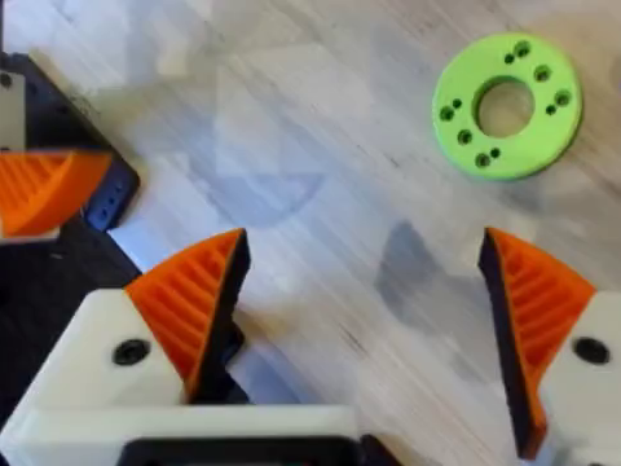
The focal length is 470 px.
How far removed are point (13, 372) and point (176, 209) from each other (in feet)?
7.324

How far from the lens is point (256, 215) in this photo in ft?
1.308

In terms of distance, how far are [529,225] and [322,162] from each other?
157 mm

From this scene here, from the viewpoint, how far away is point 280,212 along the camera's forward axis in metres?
0.388

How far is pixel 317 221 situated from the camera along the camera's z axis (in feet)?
1.223

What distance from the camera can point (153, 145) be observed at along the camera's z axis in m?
0.443

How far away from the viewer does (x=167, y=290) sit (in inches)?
5.77

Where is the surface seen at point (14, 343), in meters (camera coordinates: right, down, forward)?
(-1.279, 0.481, 2.197)

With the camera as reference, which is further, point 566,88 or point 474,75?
point 474,75

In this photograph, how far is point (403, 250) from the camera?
342mm

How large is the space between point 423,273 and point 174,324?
0.234 m

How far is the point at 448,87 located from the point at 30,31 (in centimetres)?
43.7

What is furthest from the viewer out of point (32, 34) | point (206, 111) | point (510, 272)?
point (32, 34)

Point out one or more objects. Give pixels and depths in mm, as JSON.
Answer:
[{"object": "lime-green disc", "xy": [509, 106], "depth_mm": 293}]

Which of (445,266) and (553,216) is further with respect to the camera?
(445,266)

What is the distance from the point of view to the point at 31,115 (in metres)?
0.476

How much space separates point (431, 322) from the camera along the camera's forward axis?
338mm

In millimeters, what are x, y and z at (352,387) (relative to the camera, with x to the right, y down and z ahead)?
(33, 122, 373)
